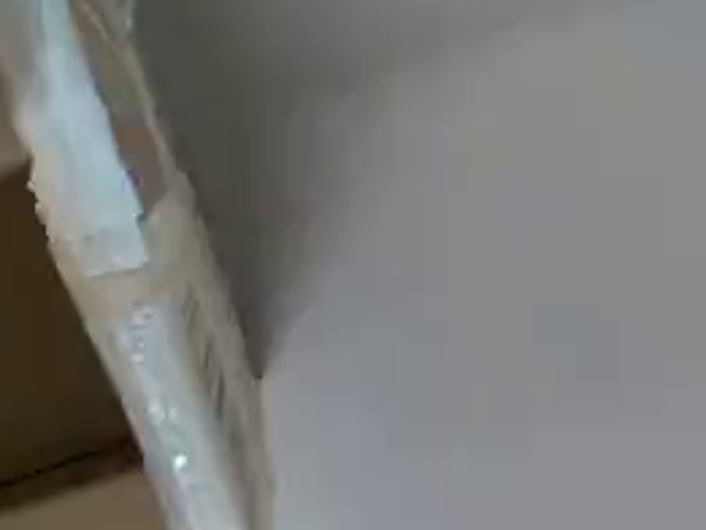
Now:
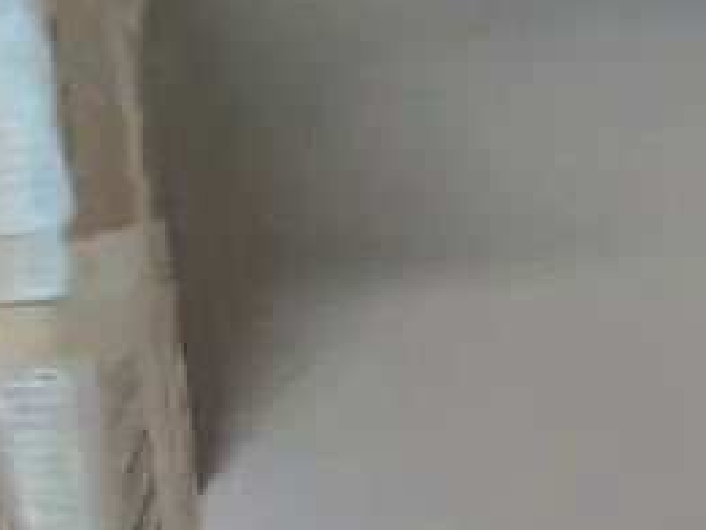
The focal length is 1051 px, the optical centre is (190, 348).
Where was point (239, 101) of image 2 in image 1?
[223, 49]
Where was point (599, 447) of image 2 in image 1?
[574, 266]
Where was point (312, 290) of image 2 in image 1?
[315, 190]
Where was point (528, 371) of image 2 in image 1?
[504, 217]
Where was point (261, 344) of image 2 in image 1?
[283, 243]
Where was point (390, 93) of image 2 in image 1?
[345, 15]
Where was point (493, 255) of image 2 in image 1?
[456, 129]
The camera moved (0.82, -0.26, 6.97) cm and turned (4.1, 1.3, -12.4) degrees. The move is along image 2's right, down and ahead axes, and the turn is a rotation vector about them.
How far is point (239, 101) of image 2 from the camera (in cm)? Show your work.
Same point in image 1: (223, 49)
Lens distortion: small
With the camera's turn undone = (223, 49) rotated by (-4.1, -1.3, 12.4) degrees = (253, 140)
Parallax in y = 140 - 101 = 39 px
Pixels from centre = 140 - 348 = -208 px
Depth = (focal length · move down - pixels from centre · move ahead) / parallax = (1051 · (-0.26) - (-208) · 6.97) / 39 = (-273.26 - (-1449.76)) / 39 = 1176.5 / 39 = 30.2 cm
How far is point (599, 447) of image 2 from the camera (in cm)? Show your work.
Same point in image 1: (574, 266)
Lens distortion: small
With the camera's turn undone = (574, 266) rotated by (-4.1, -1.3, 12.4) degrees = (548, 422)
Parallax in x = 548 - 599 = -51 px
Pixels from centre = 548 - 190 = 358 px
Depth = (focal length · move right - pixels from centre · move ahead) / parallax = (1051 · 0.82 - 358 · 6.97) / (-51) = (861.82 - 2495.26) / (-51) = -1633.44 / (-51) = 32.0 cm
